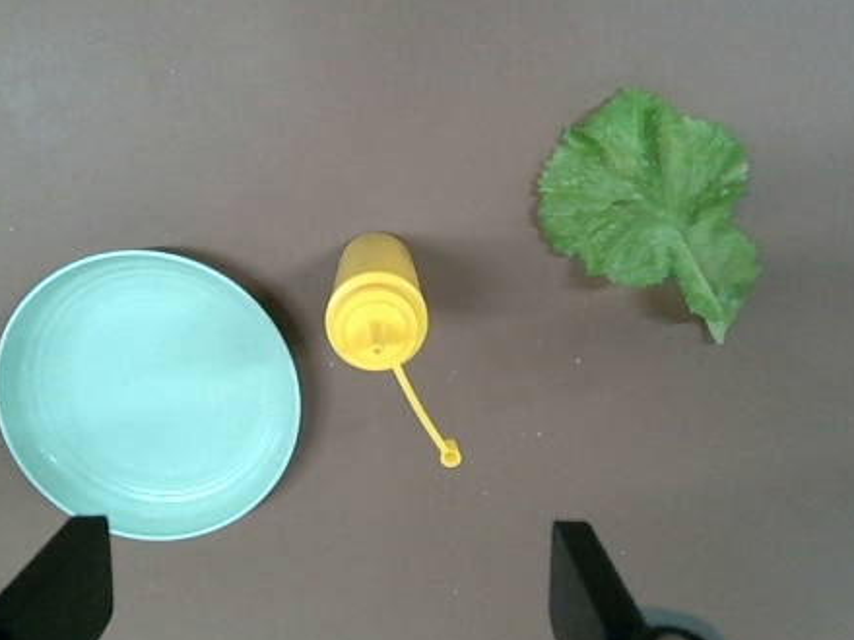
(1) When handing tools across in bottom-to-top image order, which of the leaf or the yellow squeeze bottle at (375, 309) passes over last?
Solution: The leaf
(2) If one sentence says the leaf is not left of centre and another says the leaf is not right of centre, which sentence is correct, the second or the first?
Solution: The first
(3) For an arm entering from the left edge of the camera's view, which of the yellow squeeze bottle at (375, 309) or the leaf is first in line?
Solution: The yellow squeeze bottle
